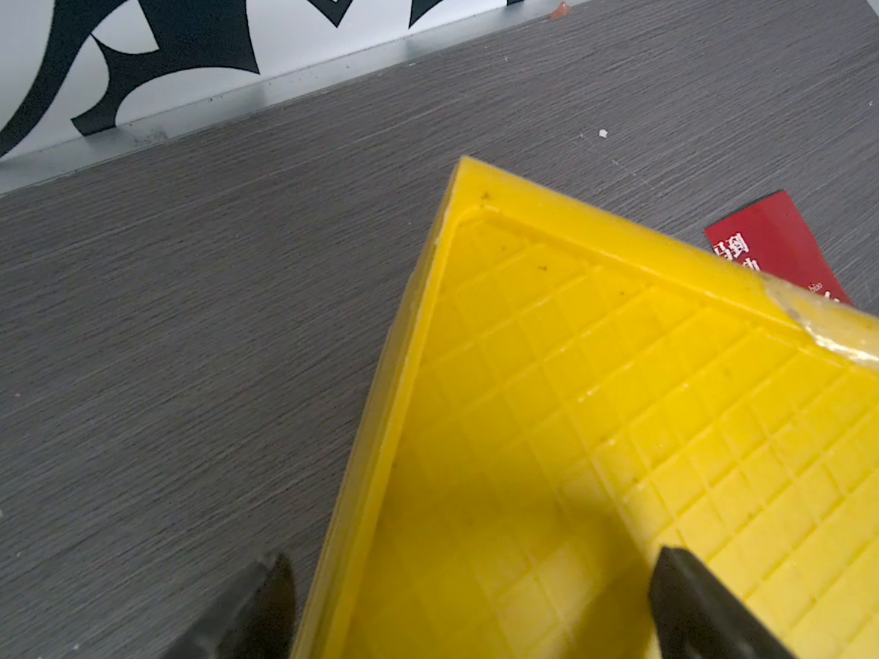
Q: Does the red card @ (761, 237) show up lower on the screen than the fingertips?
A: no
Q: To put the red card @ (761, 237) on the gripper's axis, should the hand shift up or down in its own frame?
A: down
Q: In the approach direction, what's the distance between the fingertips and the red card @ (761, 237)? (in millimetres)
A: around 330 mm
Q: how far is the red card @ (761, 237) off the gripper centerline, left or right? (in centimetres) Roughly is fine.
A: right: 25 cm
